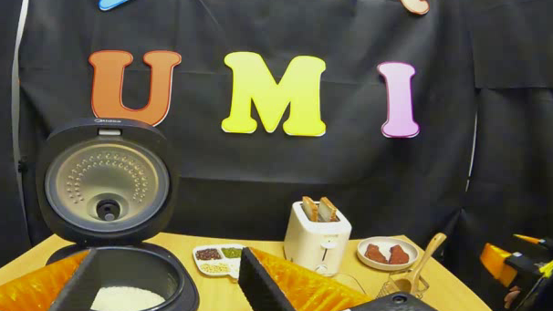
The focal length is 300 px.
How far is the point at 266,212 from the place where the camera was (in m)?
0.891

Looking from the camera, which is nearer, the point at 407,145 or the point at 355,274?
the point at 355,274

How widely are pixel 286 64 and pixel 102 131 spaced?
662mm

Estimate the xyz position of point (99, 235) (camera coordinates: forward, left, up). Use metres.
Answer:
(0.372, 0.260, -0.150)

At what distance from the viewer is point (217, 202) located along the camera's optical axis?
85.5 cm

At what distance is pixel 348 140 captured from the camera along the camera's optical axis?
898 millimetres

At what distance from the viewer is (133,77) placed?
0.767m

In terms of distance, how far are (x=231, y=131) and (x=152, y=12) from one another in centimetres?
50.3

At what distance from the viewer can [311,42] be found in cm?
88.0

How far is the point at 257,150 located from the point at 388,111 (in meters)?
0.456

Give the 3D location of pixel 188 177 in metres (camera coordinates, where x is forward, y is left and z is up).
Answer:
(0.832, 0.257, -0.076)

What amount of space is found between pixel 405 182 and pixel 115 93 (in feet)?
3.252

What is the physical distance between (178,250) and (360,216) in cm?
57.0

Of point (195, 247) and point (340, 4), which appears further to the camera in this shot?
point (340, 4)

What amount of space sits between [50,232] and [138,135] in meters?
0.799

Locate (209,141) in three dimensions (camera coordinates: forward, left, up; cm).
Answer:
(83.9, 19.6, 4.5)

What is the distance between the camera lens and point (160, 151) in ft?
1.310

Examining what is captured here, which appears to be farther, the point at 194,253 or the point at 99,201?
the point at 194,253

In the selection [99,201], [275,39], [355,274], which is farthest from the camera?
[275,39]

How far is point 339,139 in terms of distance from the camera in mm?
895

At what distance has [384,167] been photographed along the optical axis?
0.913 meters

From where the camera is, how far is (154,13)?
0.755 meters

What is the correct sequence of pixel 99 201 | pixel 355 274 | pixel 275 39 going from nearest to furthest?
pixel 99 201, pixel 355 274, pixel 275 39
